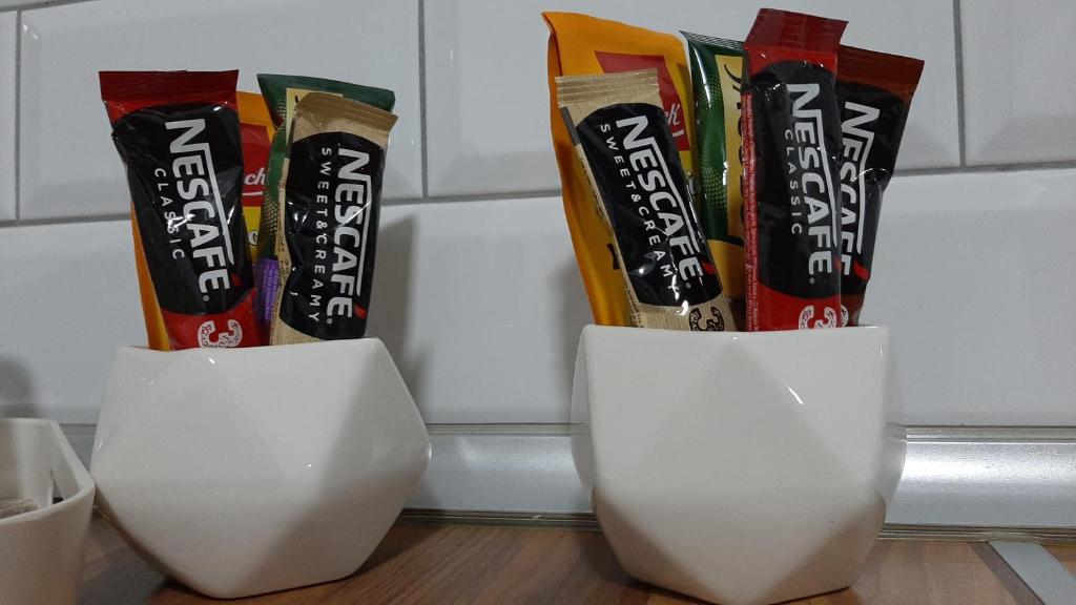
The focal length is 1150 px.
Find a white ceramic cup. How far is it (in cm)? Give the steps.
Pixel: (256, 461)
Endpoints: (95, 474), (428, 447)
Apparent span = √((428 - 95)² + (474 - 447)²) = 334 px
Real span ≈ 11.0 cm
Depth = focal length · real span / apparent span = 1150 · 11.0 / 334 = 37.9 cm
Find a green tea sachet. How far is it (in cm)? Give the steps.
Pixel: (720, 154)
Endpoints: (711, 38), (740, 325)
Apparent span = √((740 - 711)² + (325 - 38)²) = 288 px
Real span ≈ 10.2 cm
Depth = focal length · real span / apparent span = 1150 · 10.2 / 288 = 40.7 cm
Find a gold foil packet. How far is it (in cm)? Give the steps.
Pixel: (644, 201)
Endpoints: (595, 76), (694, 330)
Apparent span = √((694 - 595)² + (330 - 76)²) = 273 px
Real span ≈ 9.1 cm
Depth = focal length · real span / apparent span = 1150 · 9.1 / 273 = 38.3 cm
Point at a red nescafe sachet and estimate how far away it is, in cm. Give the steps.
Pixel: (792, 172)
Endpoints: (792, 13), (792, 328)
Apparent span = 328 - 13 = 315 px
Real span ≈ 10.1 cm
Depth = focal length · real span / apparent span = 1150 · 10.1 / 315 = 36.9 cm
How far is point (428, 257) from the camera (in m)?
0.52
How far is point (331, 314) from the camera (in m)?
0.41
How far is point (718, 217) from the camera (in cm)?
40.5
